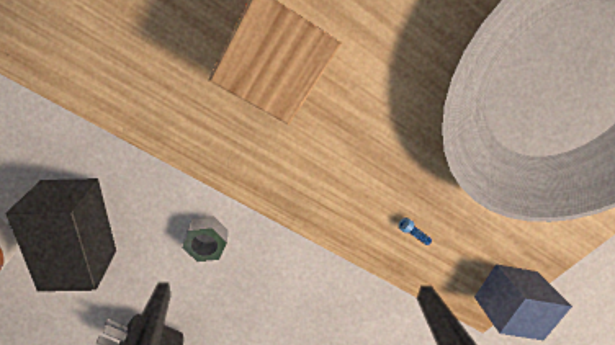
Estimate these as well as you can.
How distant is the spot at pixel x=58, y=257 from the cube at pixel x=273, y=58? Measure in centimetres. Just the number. 16.3
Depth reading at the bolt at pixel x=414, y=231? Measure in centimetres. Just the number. 25.4
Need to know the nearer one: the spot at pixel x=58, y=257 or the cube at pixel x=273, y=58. cube at pixel x=273, y=58
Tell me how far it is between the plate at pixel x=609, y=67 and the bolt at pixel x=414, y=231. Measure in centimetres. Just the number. 13.1
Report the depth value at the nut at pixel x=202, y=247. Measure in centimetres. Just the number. 24.2
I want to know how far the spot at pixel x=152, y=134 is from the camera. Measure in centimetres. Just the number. 20.7
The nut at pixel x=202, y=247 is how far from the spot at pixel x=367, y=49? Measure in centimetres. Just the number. 15.7
